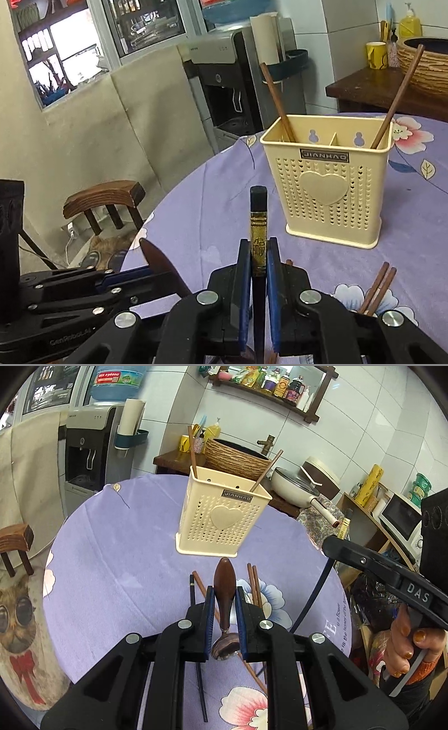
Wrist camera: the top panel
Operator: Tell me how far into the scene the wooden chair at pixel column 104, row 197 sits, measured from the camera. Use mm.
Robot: 640 millimetres
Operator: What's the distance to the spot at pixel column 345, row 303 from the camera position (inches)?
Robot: 10.2 inches
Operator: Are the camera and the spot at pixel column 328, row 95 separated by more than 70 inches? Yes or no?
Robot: No
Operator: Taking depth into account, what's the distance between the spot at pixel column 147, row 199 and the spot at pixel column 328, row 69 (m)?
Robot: 0.928 metres
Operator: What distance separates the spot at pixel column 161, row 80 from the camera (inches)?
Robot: 40.6 inches
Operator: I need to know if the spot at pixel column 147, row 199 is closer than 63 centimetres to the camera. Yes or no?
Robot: No
